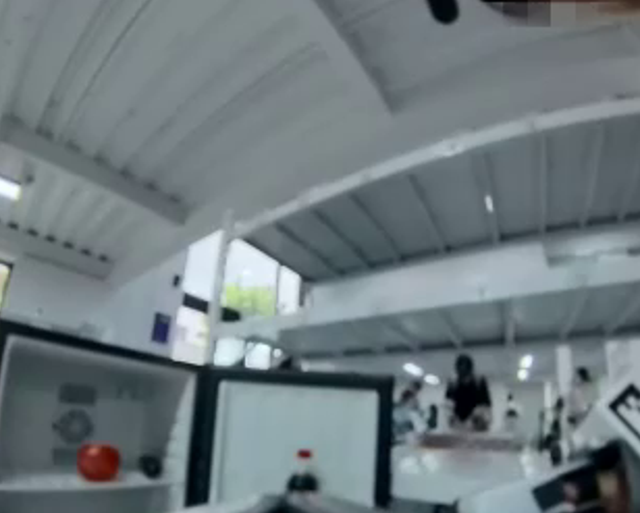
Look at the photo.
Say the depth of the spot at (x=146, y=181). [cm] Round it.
It's 246 centimetres away.
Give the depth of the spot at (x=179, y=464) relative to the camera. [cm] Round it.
Somewhere near 51 centimetres.
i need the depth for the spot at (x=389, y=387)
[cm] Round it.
62 centimetres, roughly.
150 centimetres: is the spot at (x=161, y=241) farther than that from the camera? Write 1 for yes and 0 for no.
1
